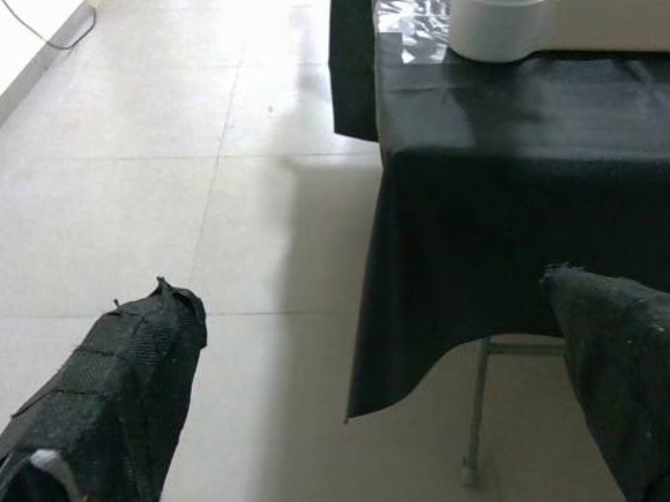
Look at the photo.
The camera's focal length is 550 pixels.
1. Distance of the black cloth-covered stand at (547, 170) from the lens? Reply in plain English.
In this image, the depth of the black cloth-covered stand at (547, 170) is roughly 266 mm.
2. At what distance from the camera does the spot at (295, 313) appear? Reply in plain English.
From the lens, the spot at (295, 313) is about 1095 mm away.
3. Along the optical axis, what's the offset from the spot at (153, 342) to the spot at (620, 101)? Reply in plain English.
The depth of the spot at (620, 101) exceeds that of the spot at (153, 342) by 219 mm.
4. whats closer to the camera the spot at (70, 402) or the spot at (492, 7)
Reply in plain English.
Comparing the spot at (70, 402) and the spot at (492, 7), the smaller distance from the camera belongs to the spot at (70, 402).
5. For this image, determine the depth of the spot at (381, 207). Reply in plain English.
The camera sees the spot at (381, 207) at a depth of 292 mm.
